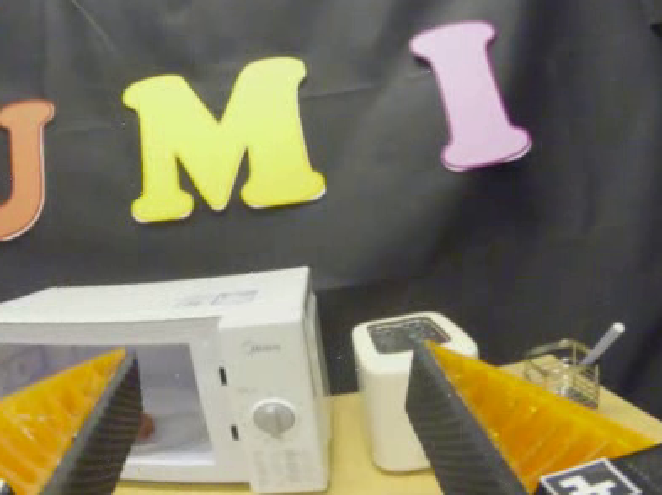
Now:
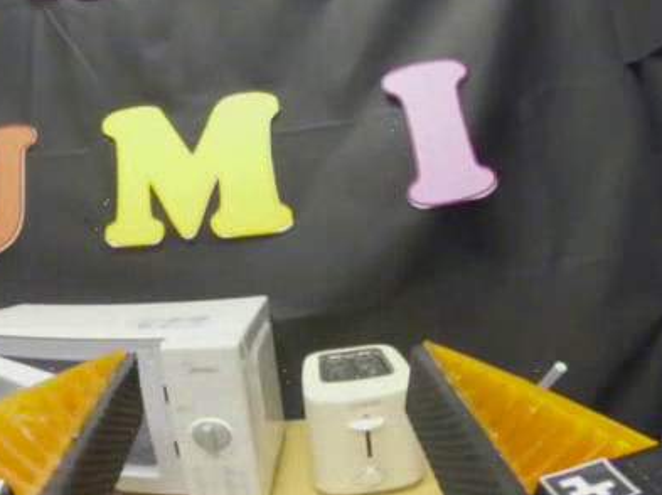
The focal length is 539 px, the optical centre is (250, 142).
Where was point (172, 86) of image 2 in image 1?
[194, 54]
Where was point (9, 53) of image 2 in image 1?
[21, 27]
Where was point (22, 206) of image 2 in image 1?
[43, 184]
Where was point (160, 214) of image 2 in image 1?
[189, 187]
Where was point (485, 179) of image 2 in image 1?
[519, 140]
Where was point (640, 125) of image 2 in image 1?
out of view
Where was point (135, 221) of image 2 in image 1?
[163, 195]
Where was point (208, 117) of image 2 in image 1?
[233, 84]
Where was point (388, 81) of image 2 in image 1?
[416, 44]
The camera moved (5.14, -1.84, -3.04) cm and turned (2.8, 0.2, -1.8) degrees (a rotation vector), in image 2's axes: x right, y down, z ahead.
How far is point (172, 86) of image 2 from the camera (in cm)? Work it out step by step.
Same point in image 1: (194, 54)
Lens distortion: too large to triangulate
Depth ≈ 108.1 cm
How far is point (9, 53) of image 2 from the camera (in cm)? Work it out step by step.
Same point in image 1: (21, 27)
Lens distortion: too large to triangulate
Depth ≈ 112.9 cm
